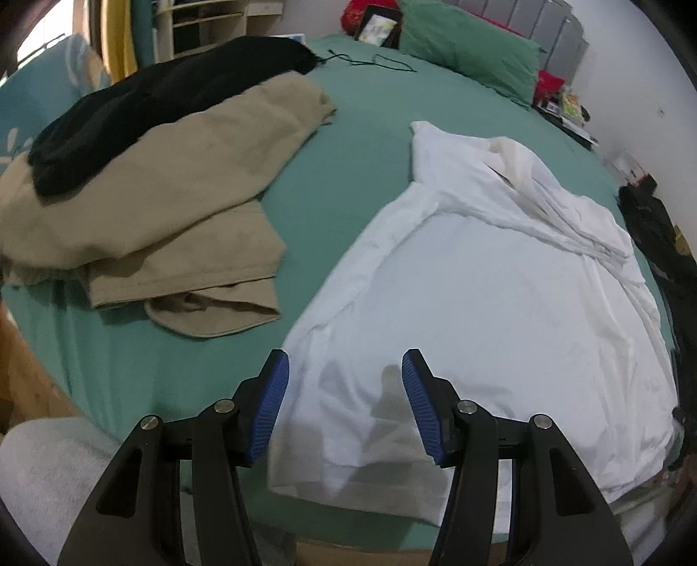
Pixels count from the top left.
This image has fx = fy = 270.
[request] Please tell me the depth of the point at (229, 381) as seen from the camera. Report lengths in cm.
[reply] 12.6 centimeters
[request] When you look at this photo, can you tell me which of the two, the point at (457, 379) or the point at (186, 410), is positioned farther away from the camera that took it?
[reply] The point at (457, 379)
[request] Estimate the camera's range to the point at (186, 371). Report lengths in cm.
[reply] 12.4 centimeters
[request] How far is the point at (407, 423) from where the picture was taken? Report lengths in cm.
[reply] 12.3 centimeters
